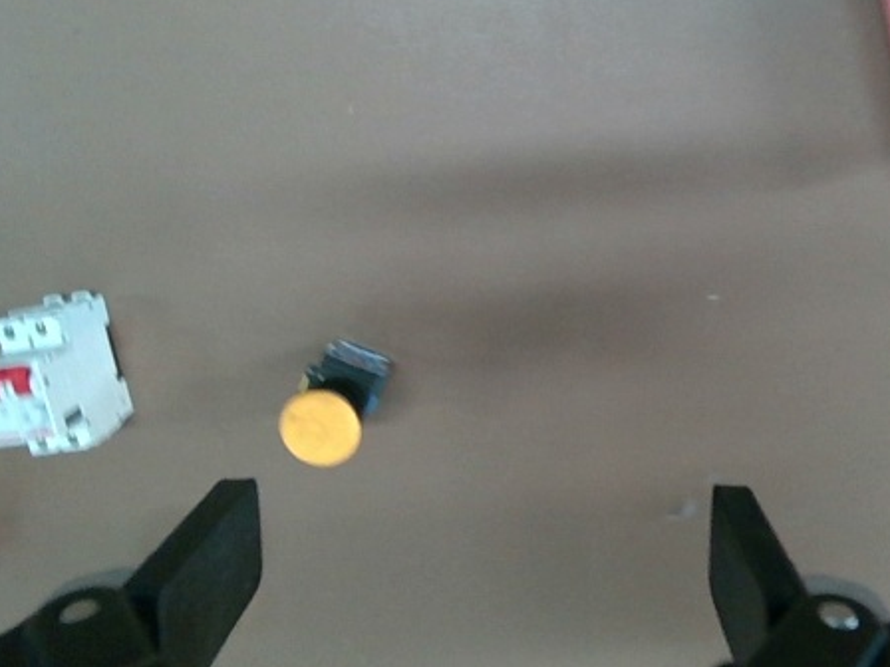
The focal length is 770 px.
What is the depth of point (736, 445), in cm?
46.1
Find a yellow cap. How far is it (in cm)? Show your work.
Location: (320, 425)
Edges: (281, 427), (360, 427)
Apparent size = 360 - 281 = 79 px
Actual size ≈ 3.9 cm
Distance = focal length · actual size / apparent size = 770 · 3.9 / 79 = 38.0 cm
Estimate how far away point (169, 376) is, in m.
0.456
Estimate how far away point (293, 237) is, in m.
0.439
